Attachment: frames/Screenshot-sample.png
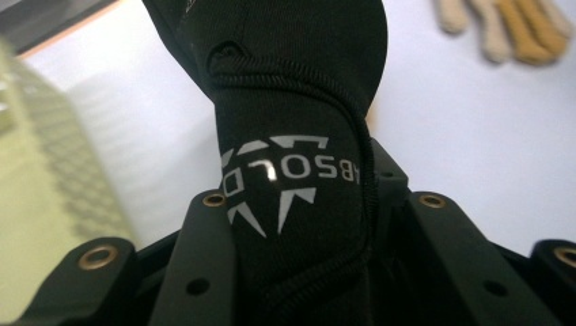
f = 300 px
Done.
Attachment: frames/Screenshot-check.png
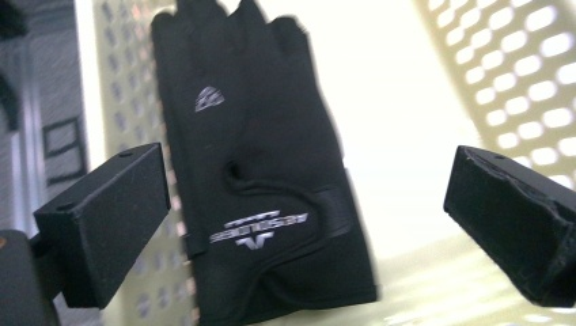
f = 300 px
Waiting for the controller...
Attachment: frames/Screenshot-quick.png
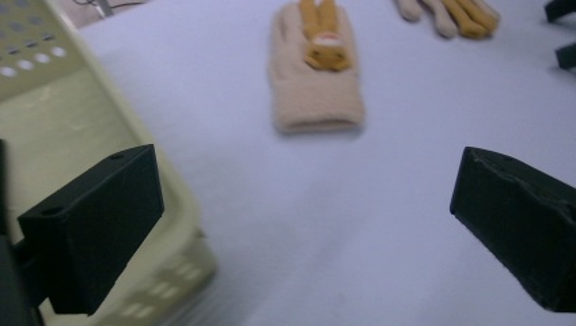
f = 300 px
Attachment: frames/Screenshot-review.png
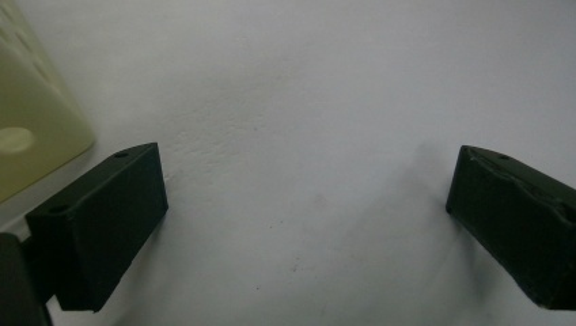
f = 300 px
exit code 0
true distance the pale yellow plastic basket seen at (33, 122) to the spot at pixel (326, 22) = 4.5 inches.
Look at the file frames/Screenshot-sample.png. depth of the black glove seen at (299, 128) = 2.9 inches.
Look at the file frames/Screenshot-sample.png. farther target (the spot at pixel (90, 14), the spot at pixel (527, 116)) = The spot at pixel (90, 14).
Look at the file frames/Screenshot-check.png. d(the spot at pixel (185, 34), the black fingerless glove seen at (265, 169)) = 4.1 inches.
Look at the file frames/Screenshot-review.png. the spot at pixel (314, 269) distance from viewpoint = 3.5 inches.
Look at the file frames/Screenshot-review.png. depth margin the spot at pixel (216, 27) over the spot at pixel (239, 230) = 1.4 inches.
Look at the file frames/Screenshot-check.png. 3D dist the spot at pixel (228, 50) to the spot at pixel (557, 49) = 6.5 inches.
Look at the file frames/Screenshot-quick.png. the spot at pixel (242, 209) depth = 8.4 inches.
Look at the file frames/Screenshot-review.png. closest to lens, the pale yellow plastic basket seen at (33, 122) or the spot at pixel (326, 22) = The pale yellow plastic basket seen at (33, 122).
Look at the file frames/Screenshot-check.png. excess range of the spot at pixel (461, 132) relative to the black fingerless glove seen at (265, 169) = 1.5 inches.
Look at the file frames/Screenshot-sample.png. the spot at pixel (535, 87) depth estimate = 9.4 inches.
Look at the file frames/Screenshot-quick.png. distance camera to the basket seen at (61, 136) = 9.9 inches.
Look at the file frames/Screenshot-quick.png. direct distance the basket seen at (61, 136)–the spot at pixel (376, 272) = 10.8 inches.
